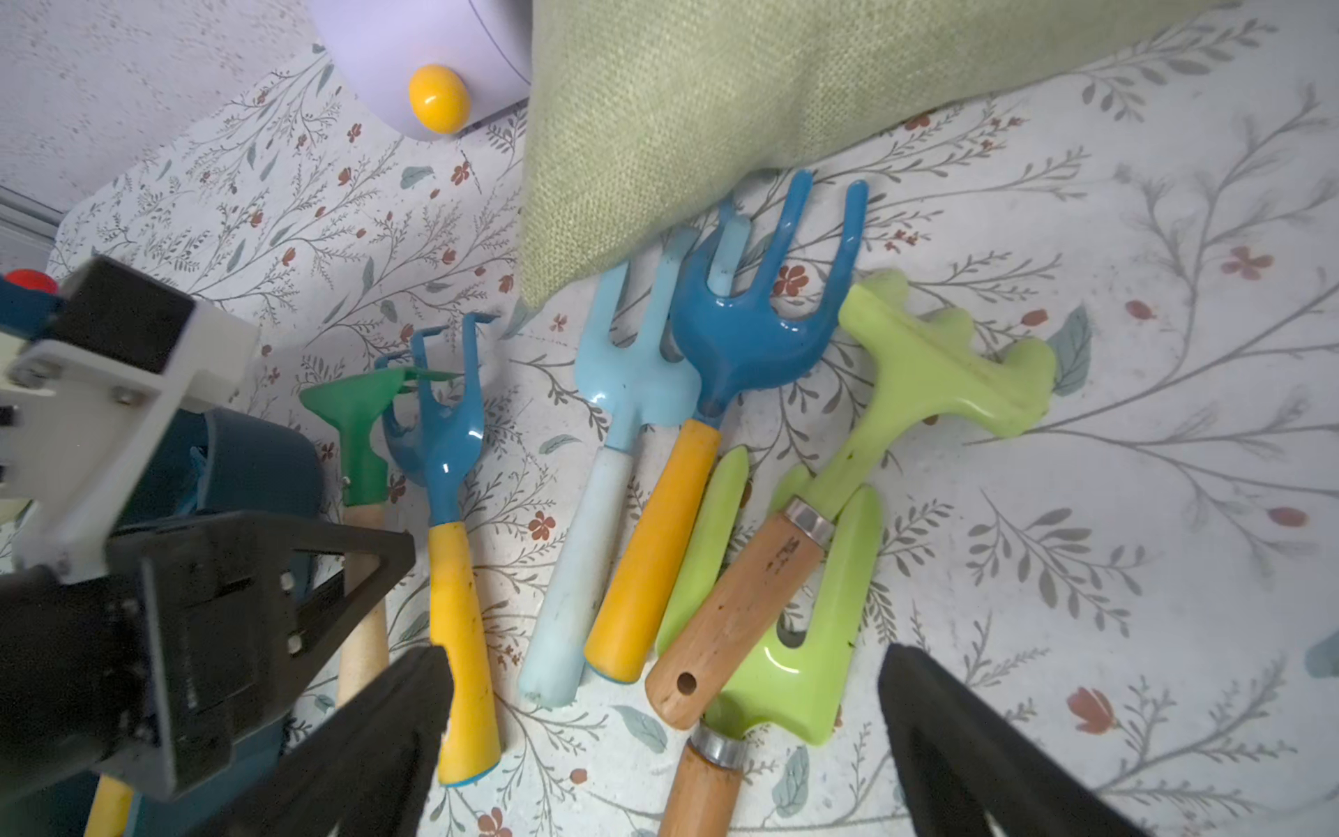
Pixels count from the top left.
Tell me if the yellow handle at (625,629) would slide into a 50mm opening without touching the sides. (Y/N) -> Y
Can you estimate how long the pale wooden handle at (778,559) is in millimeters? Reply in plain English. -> Best guess, 79mm.
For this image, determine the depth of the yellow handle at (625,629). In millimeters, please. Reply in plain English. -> Maybe 187mm.
